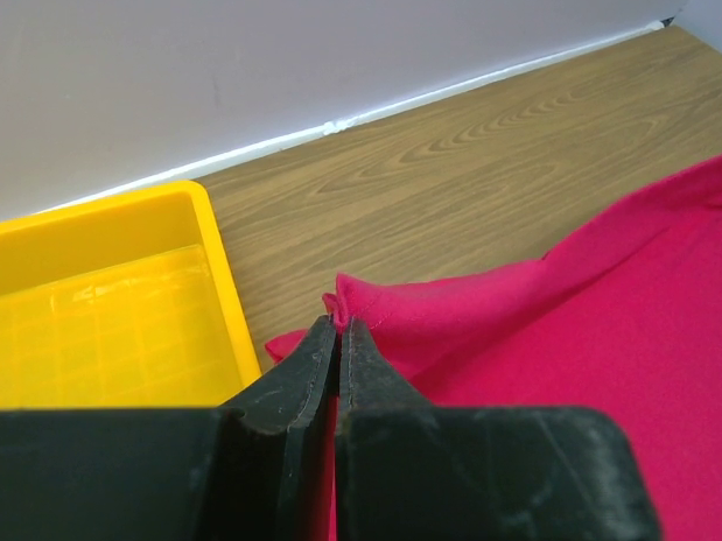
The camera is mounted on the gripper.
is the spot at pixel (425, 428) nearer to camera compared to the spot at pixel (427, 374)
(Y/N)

Y

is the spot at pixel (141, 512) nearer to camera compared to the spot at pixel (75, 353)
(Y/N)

Y

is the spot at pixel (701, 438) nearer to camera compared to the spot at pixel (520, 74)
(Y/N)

Y

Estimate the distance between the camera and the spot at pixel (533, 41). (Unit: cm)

54.7

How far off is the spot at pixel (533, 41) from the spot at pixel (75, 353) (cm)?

57.5

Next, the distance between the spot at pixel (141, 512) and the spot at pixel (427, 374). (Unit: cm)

27.5

